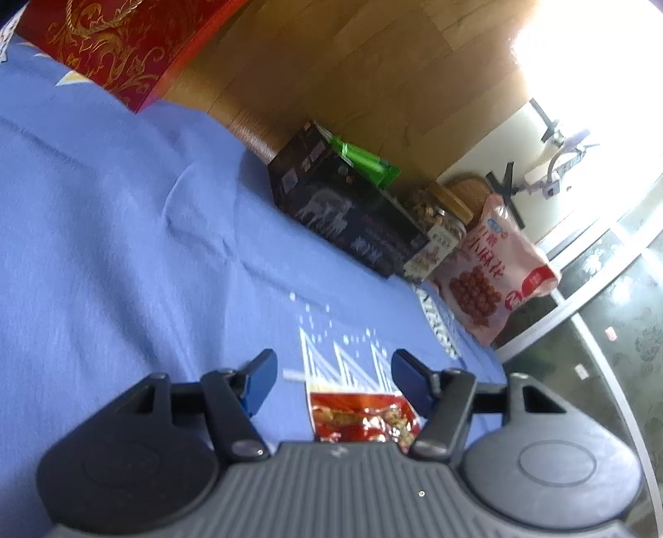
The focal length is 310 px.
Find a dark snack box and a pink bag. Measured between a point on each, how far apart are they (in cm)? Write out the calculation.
Dark snack box: at (316, 186), depth ≈ 29.5 cm
Pink bag: at (496, 270), depth ≈ 52.3 cm
Gap across the image ≈ 32.5 cm
Depth gap = 52.3 - 29.5 = 22.8 cm
Straight-line distance = √(gap across the image² + depth gap²) = √(32.5² + 22.8²) = 39.7 cm
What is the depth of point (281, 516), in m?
0.041
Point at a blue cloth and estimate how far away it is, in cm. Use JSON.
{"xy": [148, 251], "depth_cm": 13.3}
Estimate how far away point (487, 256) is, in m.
0.526
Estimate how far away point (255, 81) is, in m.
0.315
